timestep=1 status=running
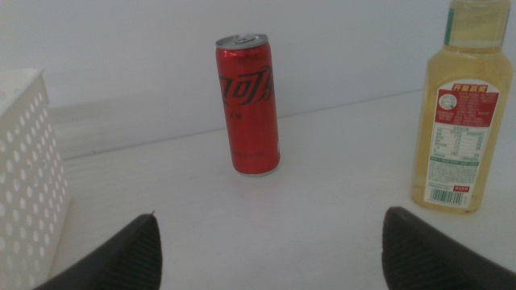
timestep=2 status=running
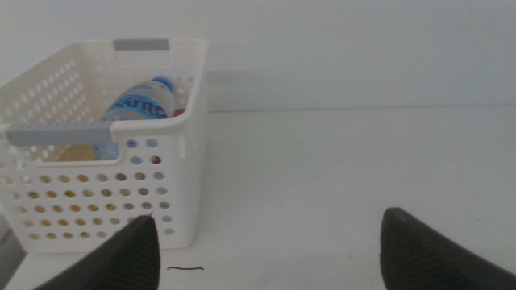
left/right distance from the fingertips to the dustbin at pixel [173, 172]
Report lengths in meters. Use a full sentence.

To be in line with the dustbin at pixel [173, 172], the fingertips should slide 0.073 metres left.

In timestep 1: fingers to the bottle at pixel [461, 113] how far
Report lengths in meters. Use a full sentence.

Measured at the fingertips, my distance to the bottle at pixel [461, 113] is 0.234 metres.

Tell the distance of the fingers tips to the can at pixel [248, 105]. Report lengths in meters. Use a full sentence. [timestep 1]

The separation between the fingertips and the can at pixel [248, 105] measures 0.254 metres.

